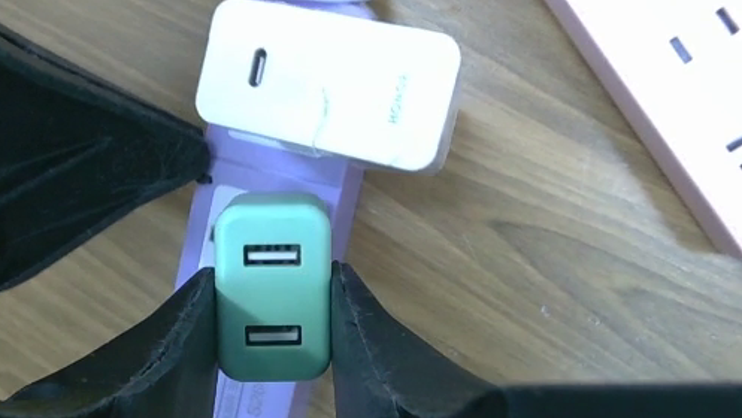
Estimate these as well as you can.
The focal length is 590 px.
Does a band rising from the image's bottom edge touch the purple power strip before it touches the green USB plug?
Answer: Yes.
If the gripper is at the image centre, which way, right or left, must it move in the image to reach the purple power strip?
Answer: Left.
Flicking between left and right images of a stereo camera here, which would appear to jump less: the purple power strip or the white charger?
Answer: The purple power strip.
